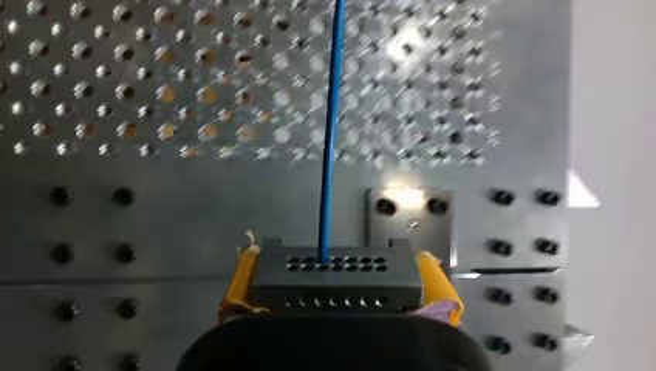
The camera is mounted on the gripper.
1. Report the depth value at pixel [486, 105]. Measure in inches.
Approximately 10.7in.
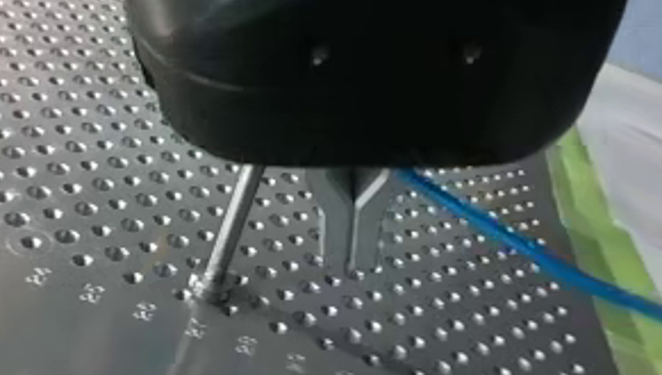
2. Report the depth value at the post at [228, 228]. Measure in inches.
Approximately 10.1in.
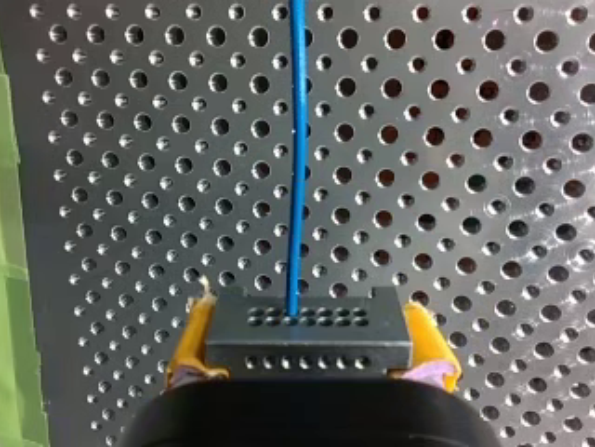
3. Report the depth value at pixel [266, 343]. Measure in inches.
Approximately 4.0in.
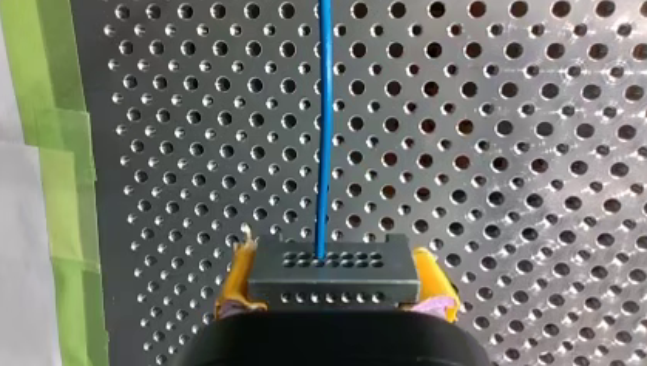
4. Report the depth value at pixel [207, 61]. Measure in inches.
Approximately 10.8in.
